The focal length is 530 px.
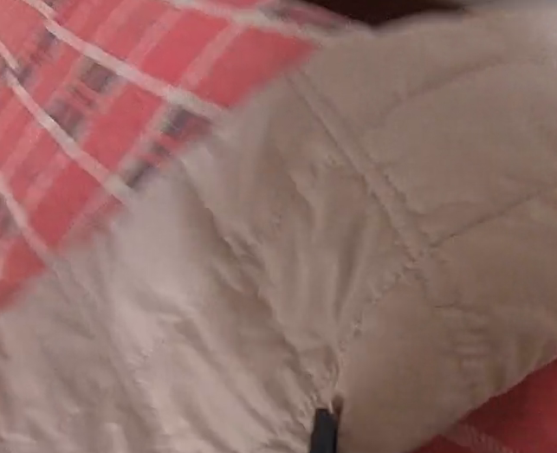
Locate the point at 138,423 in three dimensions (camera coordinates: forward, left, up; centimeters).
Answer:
(15.2, 4.5, -5.9)

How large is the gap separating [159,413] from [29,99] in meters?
0.221

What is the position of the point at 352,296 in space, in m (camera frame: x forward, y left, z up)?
(0.124, -0.018, -0.017)

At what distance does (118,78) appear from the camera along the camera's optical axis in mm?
237

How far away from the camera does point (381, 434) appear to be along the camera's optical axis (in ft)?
0.349

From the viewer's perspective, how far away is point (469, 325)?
0.109 metres

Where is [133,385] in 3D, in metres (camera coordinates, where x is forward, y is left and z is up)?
(0.157, 0.047, -0.048)

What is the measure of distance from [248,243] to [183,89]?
3.43 inches

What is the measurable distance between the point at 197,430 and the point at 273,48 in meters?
0.133

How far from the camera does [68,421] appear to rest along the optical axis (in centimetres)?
16.5

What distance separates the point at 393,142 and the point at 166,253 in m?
0.078

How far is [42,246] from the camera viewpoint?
0.713 feet

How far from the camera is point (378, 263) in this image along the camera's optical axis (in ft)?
0.402

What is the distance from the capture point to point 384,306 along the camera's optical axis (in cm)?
11.7

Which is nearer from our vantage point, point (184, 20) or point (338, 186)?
point (338, 186)

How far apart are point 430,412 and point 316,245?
0.052 metres

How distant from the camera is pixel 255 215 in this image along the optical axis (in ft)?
0.499

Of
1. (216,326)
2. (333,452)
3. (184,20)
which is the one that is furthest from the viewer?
(184,20)

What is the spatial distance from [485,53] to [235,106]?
8.8 centimetres

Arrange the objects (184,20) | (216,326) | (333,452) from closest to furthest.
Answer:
(333,452)
(216,326)
(184,20)

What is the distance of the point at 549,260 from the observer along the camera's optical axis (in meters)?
0.107

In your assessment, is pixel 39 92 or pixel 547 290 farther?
pixel 39 92

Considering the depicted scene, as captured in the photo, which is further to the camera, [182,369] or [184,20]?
[184,20]
